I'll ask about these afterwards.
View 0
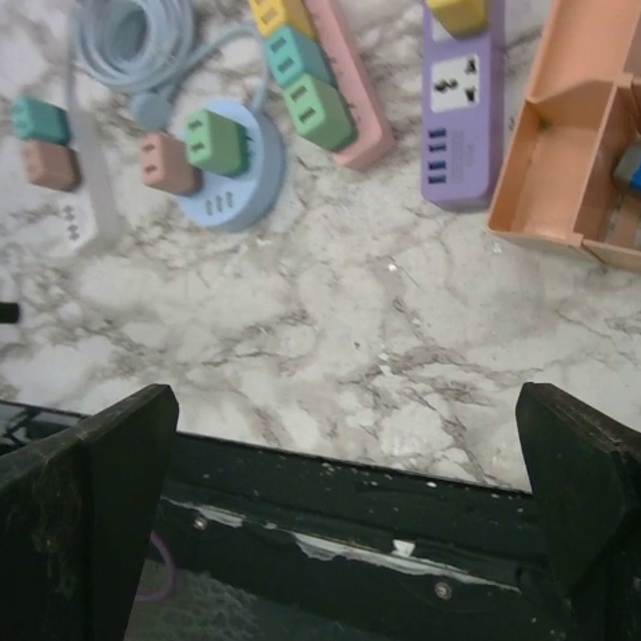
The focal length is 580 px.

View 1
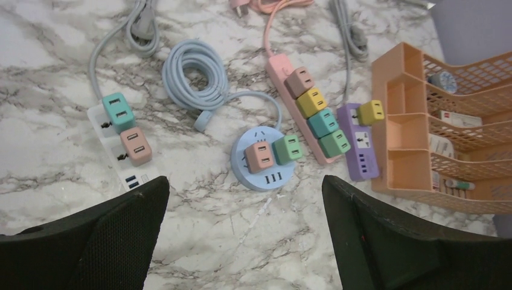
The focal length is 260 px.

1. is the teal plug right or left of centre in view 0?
Left.
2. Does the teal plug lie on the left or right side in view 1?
Left.
